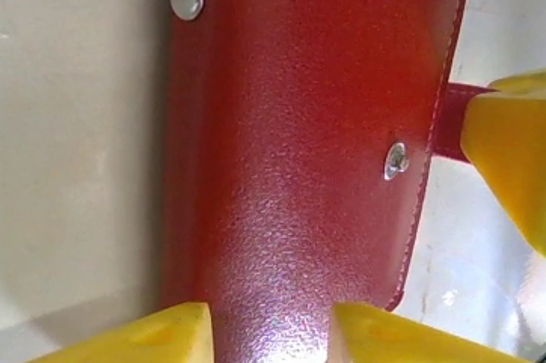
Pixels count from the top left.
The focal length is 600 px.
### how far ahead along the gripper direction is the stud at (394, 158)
Roughly 0.047 m.

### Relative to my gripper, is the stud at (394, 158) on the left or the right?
Pretty sure it's right.

